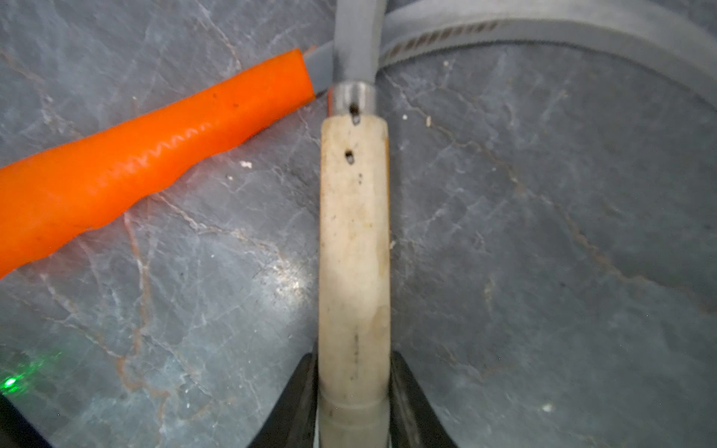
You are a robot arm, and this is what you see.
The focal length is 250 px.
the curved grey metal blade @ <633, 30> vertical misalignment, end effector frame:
10.3 cm up
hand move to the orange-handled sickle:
9.2 cm left, then 6.1 cm up, then 1.3 cm forward
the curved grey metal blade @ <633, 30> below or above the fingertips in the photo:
above
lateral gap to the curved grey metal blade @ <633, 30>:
8.7 cm right
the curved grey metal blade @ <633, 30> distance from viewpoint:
7.8 cm
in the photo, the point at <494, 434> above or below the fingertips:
below
